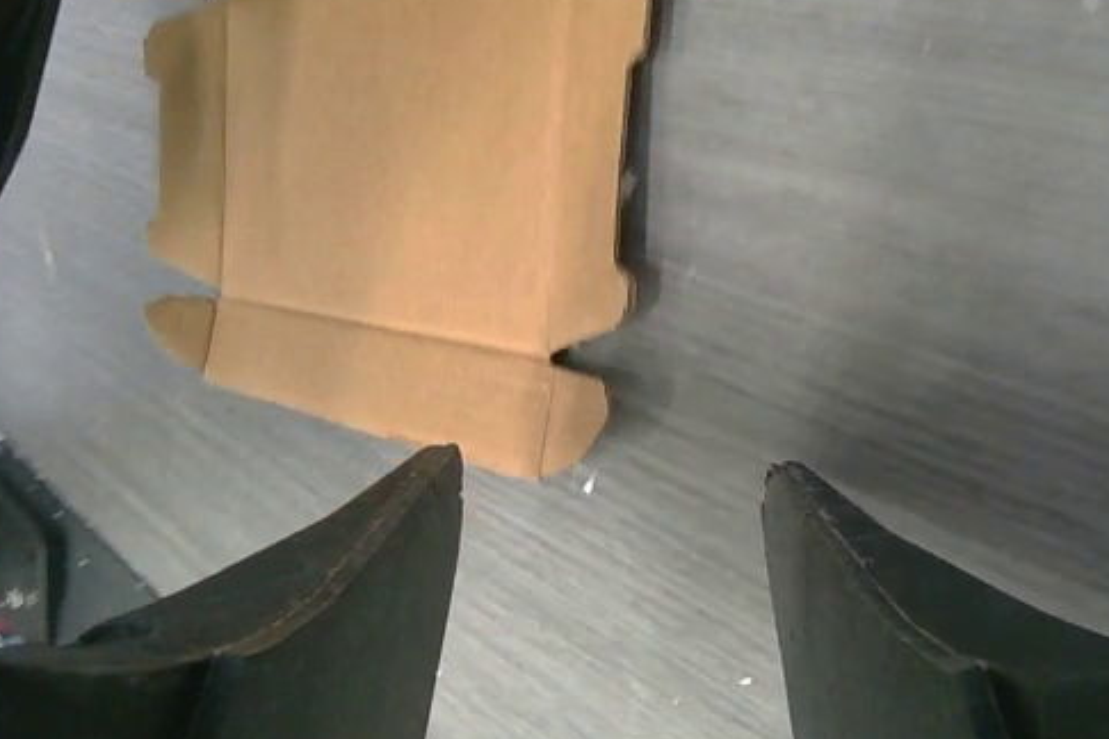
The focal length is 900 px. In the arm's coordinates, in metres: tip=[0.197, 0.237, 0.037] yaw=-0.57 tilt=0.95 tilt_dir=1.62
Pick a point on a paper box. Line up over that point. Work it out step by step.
Paper box: pixel (398, 83)
Where the gripper would land: (691, 448)
Offset right in the image ~ -0.070 m
Offset up in the image ~ 0.072 m
Image right, in the arm's axes = (cos(yaw), sin(yaw)) = (cos(-0.57), sin(-0.57)) = (0.842, -0.540)
Image up, in the arm's axes = (-sin(yaw), cos(yaw)) = (0.540, 0.842)
Move = offset right * image right + offset up * image up = -0.070 * (0.842, -0.540) + 0.072 * (0.540, 0.842) = (-0.020, 0.098) m
Target = tip + move = (0.197, 0.237) + (-0.020, 0.098) = (0.177, 0.335) m
Length of the move = sqrt((-0.020)**2 + 0.098**2) = 0.100 m
Lined up before the move (within 0.02 m)? 0.100 >= 0.02, so no
